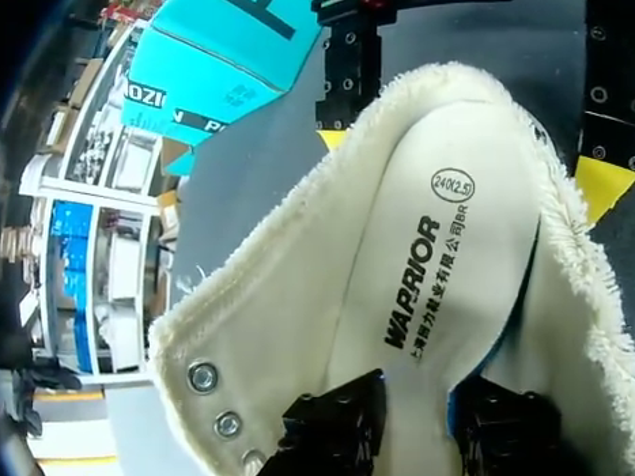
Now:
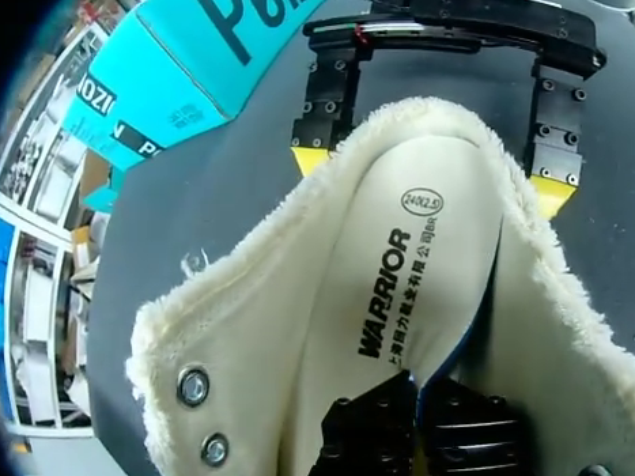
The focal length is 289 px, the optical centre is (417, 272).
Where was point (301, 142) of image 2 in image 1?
[324, 124]
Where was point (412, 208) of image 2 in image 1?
[442, 193]
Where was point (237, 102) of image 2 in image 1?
[288, 76]
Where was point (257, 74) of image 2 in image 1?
[306, 44]
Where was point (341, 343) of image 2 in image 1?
[369, 330]
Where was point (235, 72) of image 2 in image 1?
[281, 48]
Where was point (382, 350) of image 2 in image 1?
[406, 342]
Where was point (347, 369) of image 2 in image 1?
[372, 355]
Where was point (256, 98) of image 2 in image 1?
[306, 70]
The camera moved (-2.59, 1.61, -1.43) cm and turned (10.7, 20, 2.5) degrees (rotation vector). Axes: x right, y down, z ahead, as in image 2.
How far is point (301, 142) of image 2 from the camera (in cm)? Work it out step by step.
In image 1: (324, 124)
Lens distortion: too large to triangulate
Depth by eye ≈ 10.5 cm
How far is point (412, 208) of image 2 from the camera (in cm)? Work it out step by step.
In image 1: (442, 193)
Lens distortion: small
Without the rotation = (442, 193) rotated by (-10.7, -20, -2.5) degrees = (338, 249)
Disparity in x = 338 - 412 = -74 px
Pixels from centre = 338 - 417 = -79 px
Depth = (focal length * move right - pixels from centre * move ahead) / disparity = (289 * (-2.59) - (-79) * (-1.43)) / (-74) = (-748.51 - 112.97) / (-74) = -861.48 / (-74) = 11.6 cm
